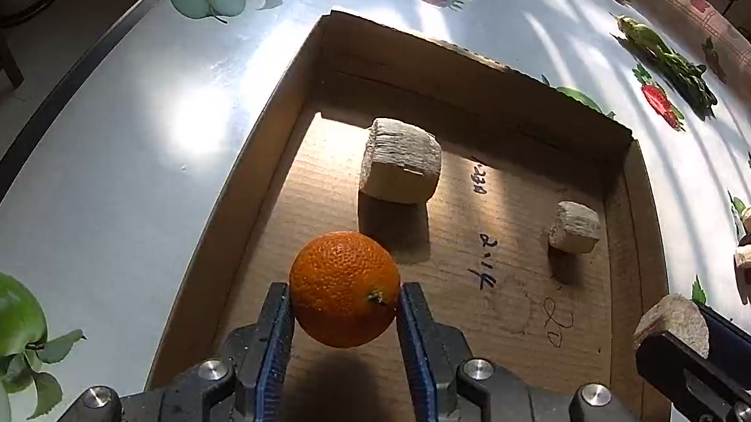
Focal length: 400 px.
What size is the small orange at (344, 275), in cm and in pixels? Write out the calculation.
Actual size ≈ 3.5 cm
Edge pixels: (344, 231), (344, 347)
Size in the image = 347 - 231 = 116 px
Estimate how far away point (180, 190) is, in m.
0.17
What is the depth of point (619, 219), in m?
0.20
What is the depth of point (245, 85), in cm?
20.2
